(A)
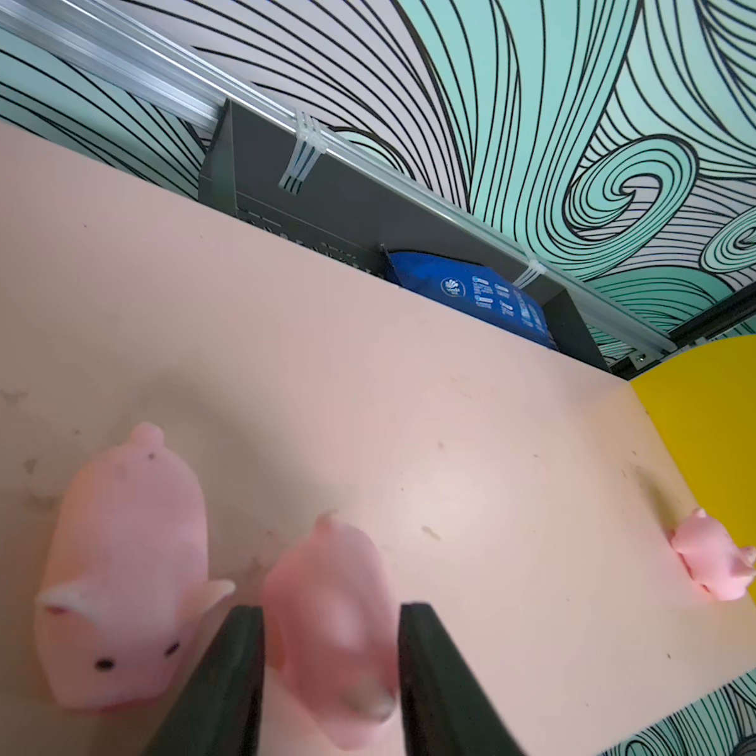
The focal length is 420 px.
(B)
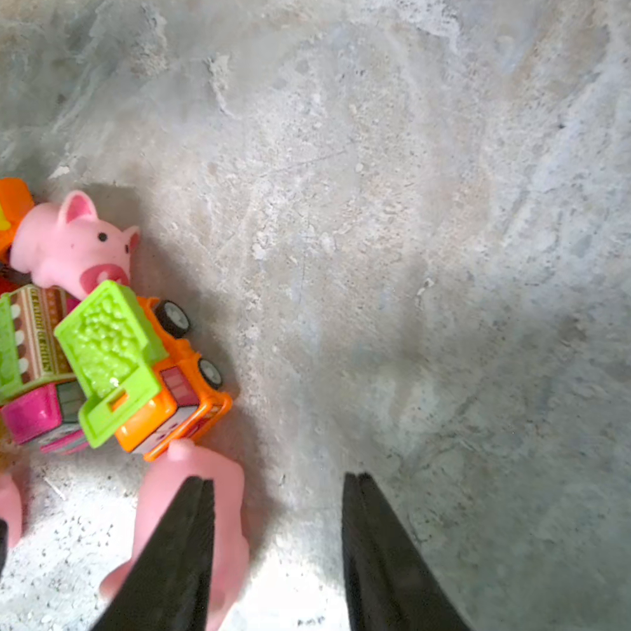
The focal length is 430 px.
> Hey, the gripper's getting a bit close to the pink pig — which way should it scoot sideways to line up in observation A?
left
